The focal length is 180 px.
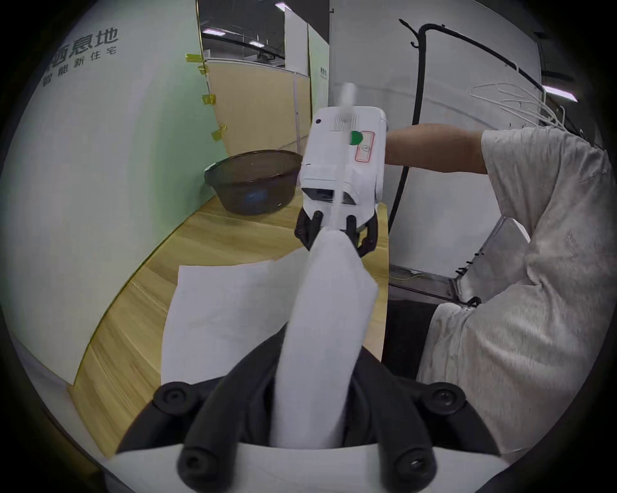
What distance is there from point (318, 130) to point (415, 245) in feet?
3.916

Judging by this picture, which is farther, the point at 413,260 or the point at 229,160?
the point at 413,260

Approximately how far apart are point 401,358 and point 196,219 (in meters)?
0.802

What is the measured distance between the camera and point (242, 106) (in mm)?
776

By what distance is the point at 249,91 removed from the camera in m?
0.774

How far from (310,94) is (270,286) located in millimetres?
2030

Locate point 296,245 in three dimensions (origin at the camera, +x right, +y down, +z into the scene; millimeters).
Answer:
(-35, -4, 505)

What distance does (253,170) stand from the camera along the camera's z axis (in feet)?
2.443

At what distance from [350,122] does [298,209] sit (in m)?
0.488

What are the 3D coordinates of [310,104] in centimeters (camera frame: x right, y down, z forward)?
(2.2, -152.2, 156.8)

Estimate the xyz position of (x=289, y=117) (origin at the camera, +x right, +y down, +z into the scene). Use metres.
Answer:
(-0.165, -1.079, 1.274)

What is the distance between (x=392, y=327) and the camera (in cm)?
42.1

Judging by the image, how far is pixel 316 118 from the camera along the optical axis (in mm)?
172

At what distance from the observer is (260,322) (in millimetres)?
340

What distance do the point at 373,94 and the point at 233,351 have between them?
1067 mm

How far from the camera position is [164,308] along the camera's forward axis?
345mm

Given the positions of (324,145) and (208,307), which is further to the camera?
(208,307)

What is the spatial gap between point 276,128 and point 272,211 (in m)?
0.934

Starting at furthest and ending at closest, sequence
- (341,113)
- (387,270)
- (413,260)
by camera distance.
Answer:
(413,260)
(387,270)
(341,113)

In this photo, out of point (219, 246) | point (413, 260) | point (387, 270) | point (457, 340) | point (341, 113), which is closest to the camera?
point (341, 113)

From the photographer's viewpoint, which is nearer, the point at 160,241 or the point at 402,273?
the point at 160,241

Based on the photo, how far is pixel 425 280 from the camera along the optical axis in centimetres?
123.6

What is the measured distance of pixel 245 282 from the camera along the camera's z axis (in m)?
0.413
